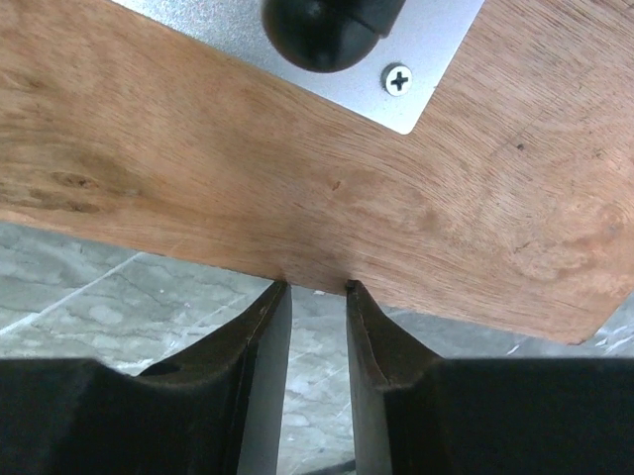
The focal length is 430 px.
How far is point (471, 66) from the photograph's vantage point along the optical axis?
131mm

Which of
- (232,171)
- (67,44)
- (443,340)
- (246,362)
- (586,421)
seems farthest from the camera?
(443,340)

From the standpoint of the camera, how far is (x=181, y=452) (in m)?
0.06

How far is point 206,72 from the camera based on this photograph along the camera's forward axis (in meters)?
0.11

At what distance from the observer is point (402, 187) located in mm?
145

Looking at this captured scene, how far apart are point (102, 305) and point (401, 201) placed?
10.4cm

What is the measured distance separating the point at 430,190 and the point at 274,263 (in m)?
0.06

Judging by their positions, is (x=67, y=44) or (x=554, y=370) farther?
(x=67, y=44)

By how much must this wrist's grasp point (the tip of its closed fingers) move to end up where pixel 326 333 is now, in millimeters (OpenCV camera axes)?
(3, 22, 28)

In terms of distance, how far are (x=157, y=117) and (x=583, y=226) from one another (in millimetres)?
167

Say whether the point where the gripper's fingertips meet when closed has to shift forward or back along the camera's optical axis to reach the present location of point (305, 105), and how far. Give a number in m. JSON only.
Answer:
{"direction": "back", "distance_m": 0.027}

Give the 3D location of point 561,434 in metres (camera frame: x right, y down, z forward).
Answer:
(0.018, 0.014, 0.030)

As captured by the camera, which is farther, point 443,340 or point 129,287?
point 443,340

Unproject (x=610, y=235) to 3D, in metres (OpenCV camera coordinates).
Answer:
(0.128, -0.001, 0.181)

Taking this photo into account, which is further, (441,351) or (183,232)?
(441,351)

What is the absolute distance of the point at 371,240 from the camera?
0.503 ft

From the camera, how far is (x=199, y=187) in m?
0.13

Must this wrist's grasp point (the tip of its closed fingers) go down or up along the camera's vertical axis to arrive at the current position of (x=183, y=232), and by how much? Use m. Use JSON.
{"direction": "up", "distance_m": 0.020}

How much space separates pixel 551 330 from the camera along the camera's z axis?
207 millimetres

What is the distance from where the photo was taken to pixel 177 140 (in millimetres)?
119

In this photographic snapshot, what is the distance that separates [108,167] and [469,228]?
4.85 inches

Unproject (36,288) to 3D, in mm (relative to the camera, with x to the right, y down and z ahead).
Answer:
(-84, 15, 131)

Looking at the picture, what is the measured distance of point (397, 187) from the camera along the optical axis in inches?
5.68

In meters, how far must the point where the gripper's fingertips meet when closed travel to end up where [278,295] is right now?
0.03

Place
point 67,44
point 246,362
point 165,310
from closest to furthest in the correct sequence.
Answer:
point 246,362 → point 67,44 → point 165,310

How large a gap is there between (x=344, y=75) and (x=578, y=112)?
0.09 m

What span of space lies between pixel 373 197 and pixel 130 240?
0.255 feet
